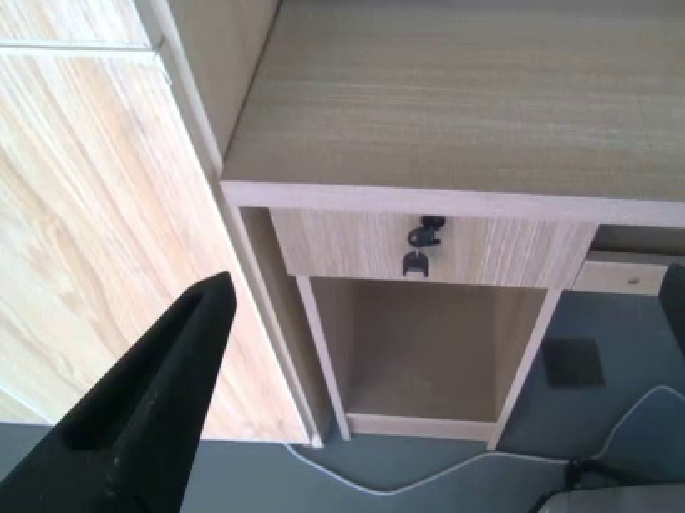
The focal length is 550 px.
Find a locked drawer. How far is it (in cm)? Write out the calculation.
Pixel: (522, 253)
Edges: (279, 240), (583, 257)
Apparent size = √((583 − 279)² + (257 − 240)²) = 304 px
Real size ≈ 28.4 cm
Depth = focal length × real size ÷ apparent size = 550 × 28.4 ÷ 304 = 51.4 cm
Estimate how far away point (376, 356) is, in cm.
101.0
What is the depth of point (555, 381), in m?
1.103
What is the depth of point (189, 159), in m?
0.418
